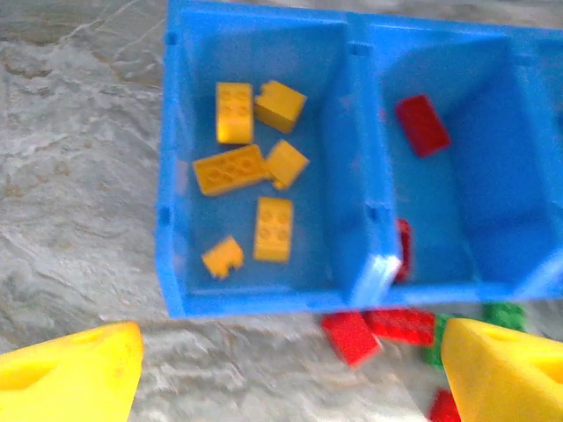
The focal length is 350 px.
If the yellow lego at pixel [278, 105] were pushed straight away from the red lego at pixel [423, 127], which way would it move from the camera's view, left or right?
left

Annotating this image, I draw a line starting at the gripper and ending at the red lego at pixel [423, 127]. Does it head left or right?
right

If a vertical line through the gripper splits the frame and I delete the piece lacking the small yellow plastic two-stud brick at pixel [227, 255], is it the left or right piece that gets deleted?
right

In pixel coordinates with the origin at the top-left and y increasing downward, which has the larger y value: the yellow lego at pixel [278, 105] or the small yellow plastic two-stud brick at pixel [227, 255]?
the small yellow plastic two-stud brick

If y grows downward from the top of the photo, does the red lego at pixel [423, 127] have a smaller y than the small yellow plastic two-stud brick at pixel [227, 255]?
yes

